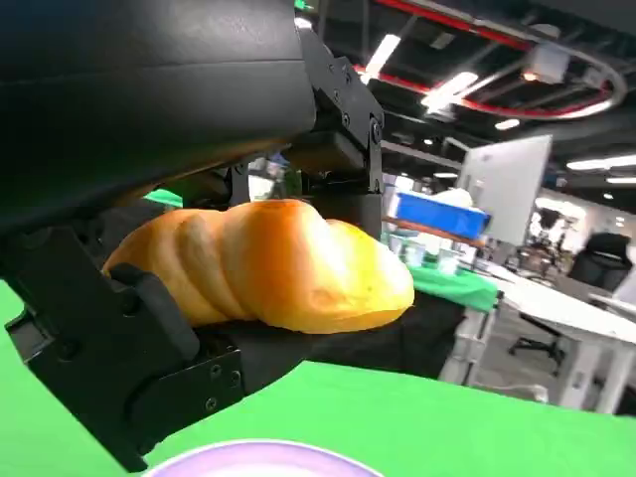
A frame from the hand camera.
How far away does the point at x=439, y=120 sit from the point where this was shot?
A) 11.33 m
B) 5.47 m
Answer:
B
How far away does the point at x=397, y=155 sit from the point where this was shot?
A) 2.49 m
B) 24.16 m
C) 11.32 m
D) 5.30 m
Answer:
D
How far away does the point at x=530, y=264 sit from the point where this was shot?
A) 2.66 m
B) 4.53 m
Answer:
B
